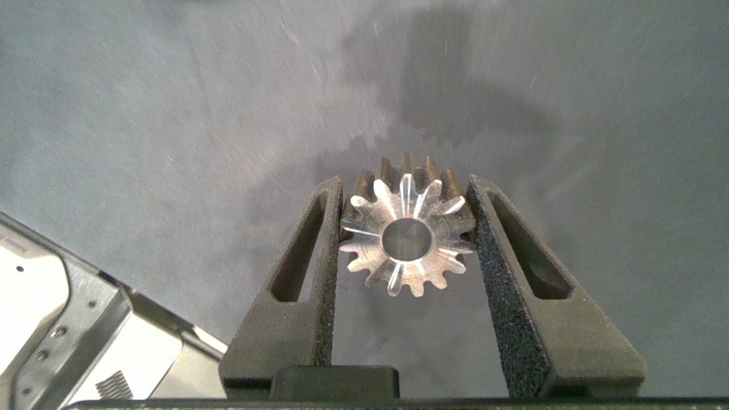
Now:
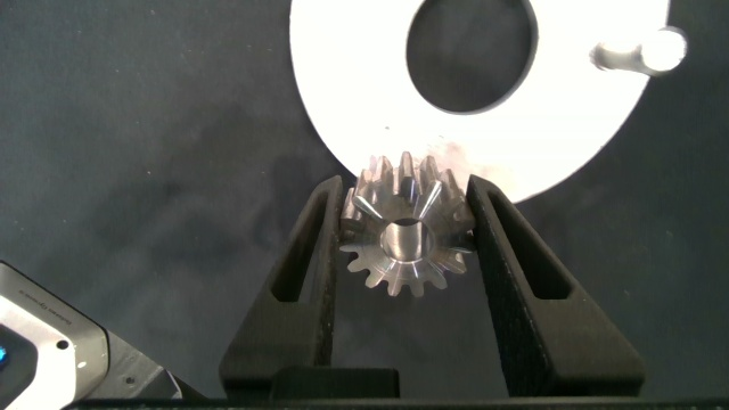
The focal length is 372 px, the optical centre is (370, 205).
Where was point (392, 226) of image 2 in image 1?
moved
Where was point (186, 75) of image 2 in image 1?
out of view
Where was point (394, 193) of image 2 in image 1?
moved
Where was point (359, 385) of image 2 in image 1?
on the gripper
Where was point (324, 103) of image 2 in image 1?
out of view
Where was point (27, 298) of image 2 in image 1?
out of view
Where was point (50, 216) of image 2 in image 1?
out of view
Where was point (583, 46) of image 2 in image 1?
out of view
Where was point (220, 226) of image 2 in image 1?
[52, 74]
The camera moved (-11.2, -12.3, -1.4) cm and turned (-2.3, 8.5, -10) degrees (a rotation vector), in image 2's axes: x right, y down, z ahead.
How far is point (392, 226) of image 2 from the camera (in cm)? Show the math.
Match in image 1: it moved, so can't triangulate
Estimated depth ≈ 11.4 cm
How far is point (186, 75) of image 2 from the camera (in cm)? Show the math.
Match in image 1: out of view, so can't triangulate
Estimated depth ≈ 15.6 cm
